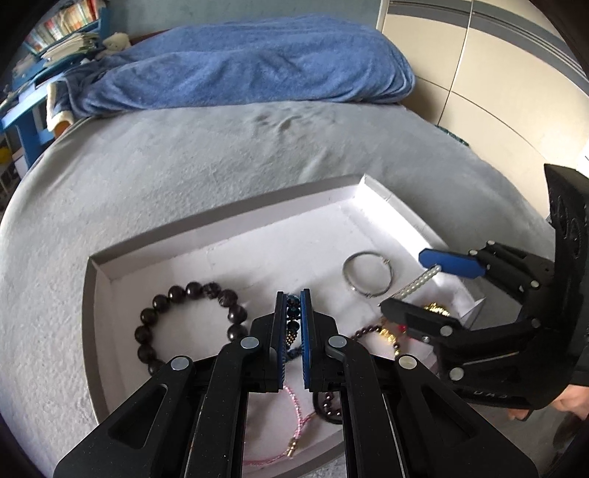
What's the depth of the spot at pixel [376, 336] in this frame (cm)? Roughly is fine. The spot at pixel [376, 336] sits about 15 cm away.
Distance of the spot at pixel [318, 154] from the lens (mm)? About 342 mm.
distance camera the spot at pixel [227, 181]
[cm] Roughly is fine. Roughly 27 cm from the viewpoint.
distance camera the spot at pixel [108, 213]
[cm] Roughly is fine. It's 21 cm away.
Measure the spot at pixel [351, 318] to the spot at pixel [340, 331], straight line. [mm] Straight line: 15 mm.
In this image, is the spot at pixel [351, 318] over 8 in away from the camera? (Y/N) N
